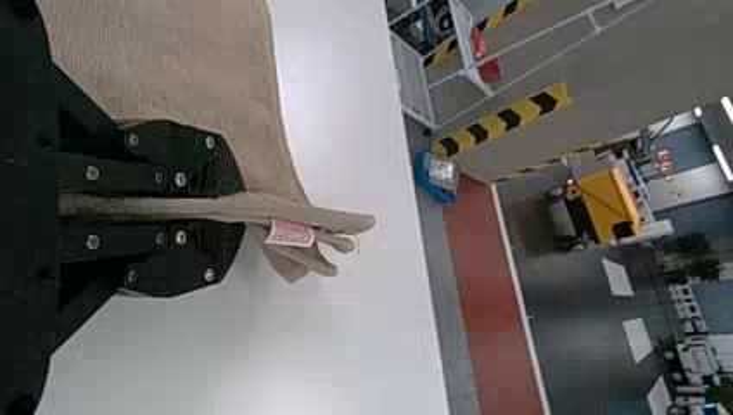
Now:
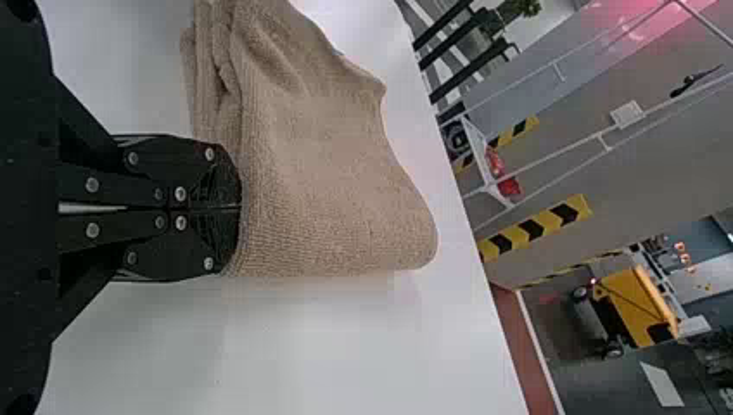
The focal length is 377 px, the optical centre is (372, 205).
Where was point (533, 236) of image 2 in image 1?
[510, 125]
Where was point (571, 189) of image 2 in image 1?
[554, 75]
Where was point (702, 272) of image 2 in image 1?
[679, 181]
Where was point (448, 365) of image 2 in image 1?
[323, 149]
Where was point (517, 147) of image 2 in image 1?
[505, 29]
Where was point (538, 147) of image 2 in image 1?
[527, 30]
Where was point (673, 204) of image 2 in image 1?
[655, 97]
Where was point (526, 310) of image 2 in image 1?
[499, 205]
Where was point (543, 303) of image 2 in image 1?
[518, 200]
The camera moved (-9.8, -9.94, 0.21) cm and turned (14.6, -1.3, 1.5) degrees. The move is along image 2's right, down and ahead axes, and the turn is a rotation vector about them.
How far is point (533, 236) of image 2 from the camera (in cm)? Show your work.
Match in image 1: (510, 125)
Lens distortion: small
Corrected for the turn = (510, 125) rotated by (-14.6, 1.3, -1.5) degrees = (516, 218)
Parallax in y = 218 - 236 = -18 px
Pixels from centre = 218 - 205 = 13 px
Depth = (focal length · move down - pixels from centre · move ahead) / parallax = (377 · (-9.94) - 13 · 0.21) / (-18) = (-3747.38 - 2.73) / (-18) = -3750.11 / (-18) = 208.3 cm
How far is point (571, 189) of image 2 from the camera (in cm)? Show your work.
Match in image 1: (554, 75)
Lens distortion: small
Corrected for the turn = (554, 75) rotated by (-14.6, 1.3, -1.5) degrees = (552, 170)
Parallax in x = 552 - 571 = -19 px
Pixels from centre = 552 - 372 = 180 px
Depth = (focal length · move right - pixels from centre · move ahead) / parallax = (377 · (-9.8) - 180 · 0.21) / (-19) = (-3694.6 - 37.8) / (-19) = -3732.4 / (-19) = 196.4 cm
